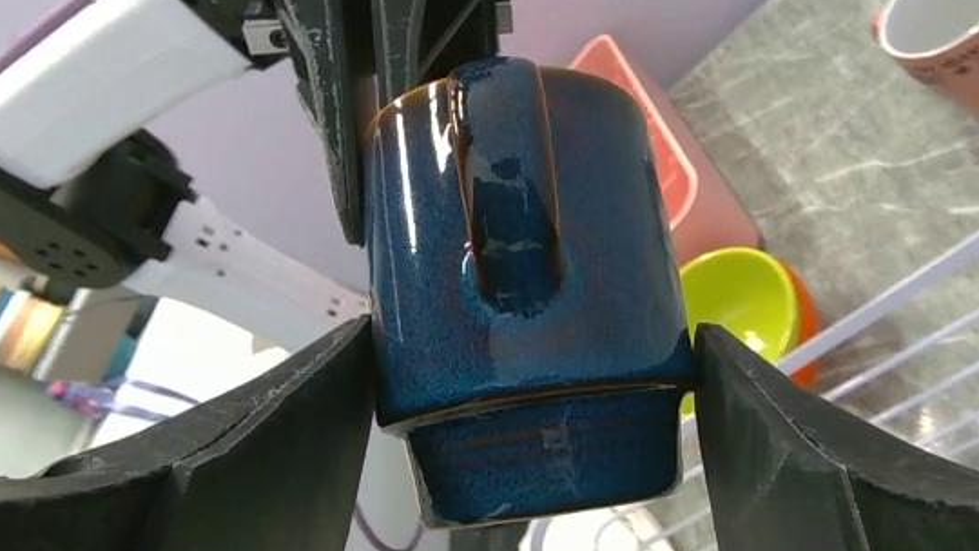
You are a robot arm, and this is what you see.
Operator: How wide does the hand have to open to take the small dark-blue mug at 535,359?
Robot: About 5.6 cm.
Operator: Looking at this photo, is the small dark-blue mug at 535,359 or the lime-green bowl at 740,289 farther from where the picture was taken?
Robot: The lime-green bowl.
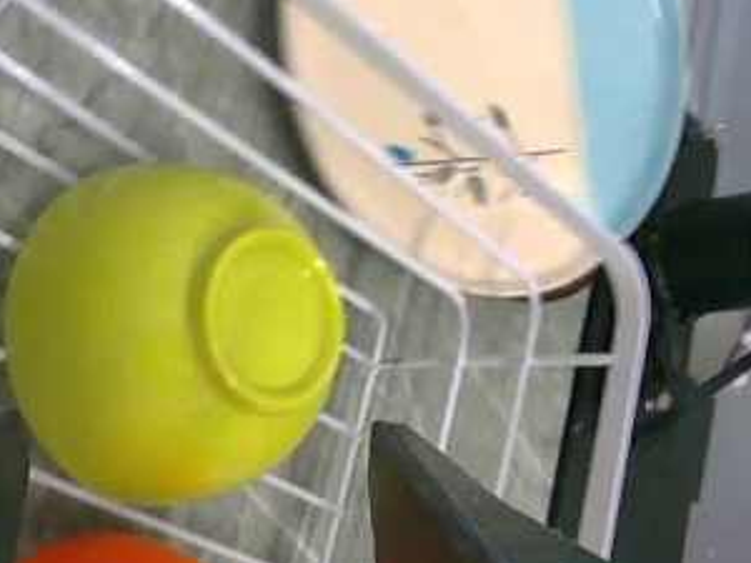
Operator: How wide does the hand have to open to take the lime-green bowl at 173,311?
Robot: About 9.9 cm.
